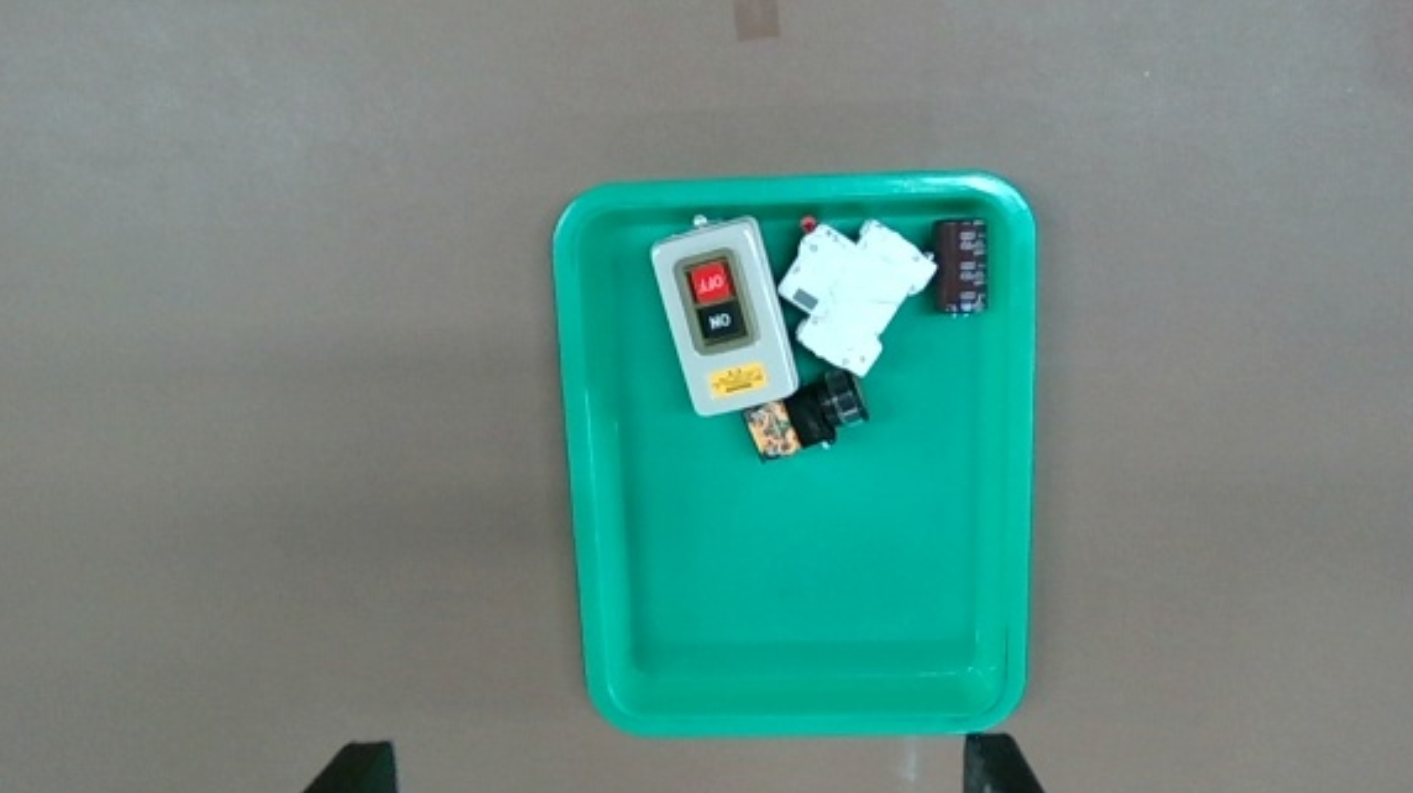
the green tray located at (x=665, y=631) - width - 26.4 cm.
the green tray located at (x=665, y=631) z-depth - 60.2 cm.
